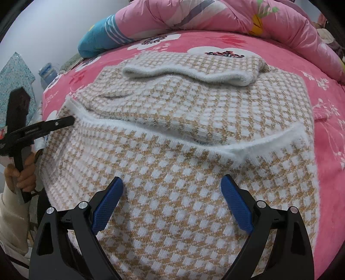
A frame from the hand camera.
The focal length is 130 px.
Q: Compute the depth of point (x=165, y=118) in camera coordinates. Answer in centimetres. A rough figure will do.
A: 13 centimetres
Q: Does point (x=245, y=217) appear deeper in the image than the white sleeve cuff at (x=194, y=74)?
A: no
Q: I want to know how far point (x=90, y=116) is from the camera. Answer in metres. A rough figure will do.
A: 0.19 metres
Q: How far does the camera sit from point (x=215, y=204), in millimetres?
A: 94 millimetres
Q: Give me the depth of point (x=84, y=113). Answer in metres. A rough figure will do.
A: 0.20 metres
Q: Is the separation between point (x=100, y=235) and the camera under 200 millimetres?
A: yes
